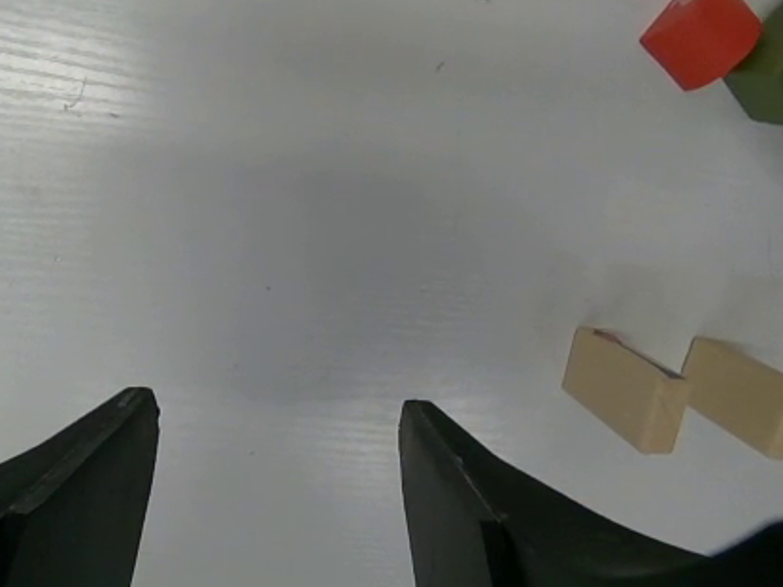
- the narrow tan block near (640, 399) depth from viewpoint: 27.3 cm
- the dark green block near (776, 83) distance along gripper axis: 15.8 cm
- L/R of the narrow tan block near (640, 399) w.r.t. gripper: Right
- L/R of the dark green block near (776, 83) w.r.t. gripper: Right
